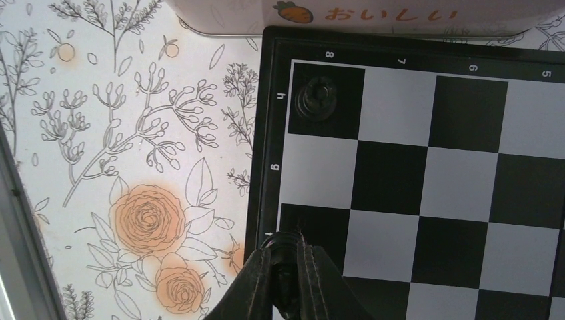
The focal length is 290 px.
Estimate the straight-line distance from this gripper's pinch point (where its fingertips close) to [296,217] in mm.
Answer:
38

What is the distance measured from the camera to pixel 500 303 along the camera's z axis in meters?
0.13

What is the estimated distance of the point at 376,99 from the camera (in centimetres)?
12.7

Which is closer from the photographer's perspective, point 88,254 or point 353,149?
point 353,149

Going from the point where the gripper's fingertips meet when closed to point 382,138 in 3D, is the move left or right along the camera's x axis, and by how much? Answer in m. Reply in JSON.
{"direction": "right", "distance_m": 0.042}

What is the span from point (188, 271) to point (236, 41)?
123 mm

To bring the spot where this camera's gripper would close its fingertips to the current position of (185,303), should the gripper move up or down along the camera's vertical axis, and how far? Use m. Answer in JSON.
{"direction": "down", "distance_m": 0.043}

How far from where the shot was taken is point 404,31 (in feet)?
0.43

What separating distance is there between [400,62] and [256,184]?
0.08 m

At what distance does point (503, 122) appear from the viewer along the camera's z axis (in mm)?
126

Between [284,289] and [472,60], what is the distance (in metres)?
0.12

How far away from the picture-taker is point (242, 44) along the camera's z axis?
0.469ft

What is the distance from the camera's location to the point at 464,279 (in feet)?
0.43

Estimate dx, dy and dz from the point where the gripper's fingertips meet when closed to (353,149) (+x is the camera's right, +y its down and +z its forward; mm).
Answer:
(29, -40, 33)

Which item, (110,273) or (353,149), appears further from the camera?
(110,273)

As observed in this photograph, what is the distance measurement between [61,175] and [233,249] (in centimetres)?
10.0

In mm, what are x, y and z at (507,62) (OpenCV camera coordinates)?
(98, -44, 124)

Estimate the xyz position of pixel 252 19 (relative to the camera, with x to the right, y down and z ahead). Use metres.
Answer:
(-0.013, -0.061, 0.121)

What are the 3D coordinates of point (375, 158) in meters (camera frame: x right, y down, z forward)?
(0.041, -0.002, 0.129)

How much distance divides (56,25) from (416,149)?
0.19 meters

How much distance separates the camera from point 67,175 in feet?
0.49

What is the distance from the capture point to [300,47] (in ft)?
0.41

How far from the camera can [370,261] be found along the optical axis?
0.13 metres

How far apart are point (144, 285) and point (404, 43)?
17.7 centimetres

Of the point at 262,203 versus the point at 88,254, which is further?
the point at 88,254
